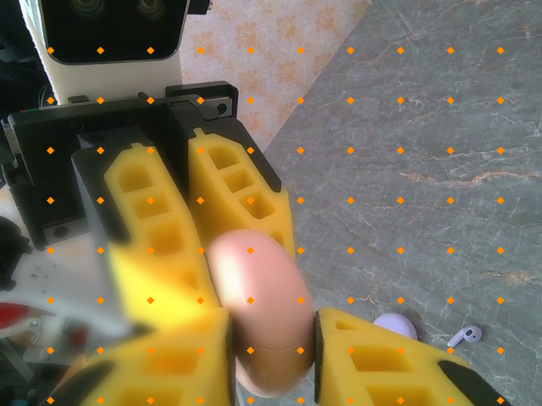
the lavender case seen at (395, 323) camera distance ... 33.6 centimeters
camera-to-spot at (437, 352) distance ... 6.6 centimeters
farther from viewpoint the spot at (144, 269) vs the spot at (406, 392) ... the spot at (144, 269)
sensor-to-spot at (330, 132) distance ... 59.5 centimeters
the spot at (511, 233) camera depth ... 31.1 centimeters
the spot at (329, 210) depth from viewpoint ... 51.0 centimeters
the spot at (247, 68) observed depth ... 73.5 centimeters
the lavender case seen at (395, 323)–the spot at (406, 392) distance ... 31.0 centimeters
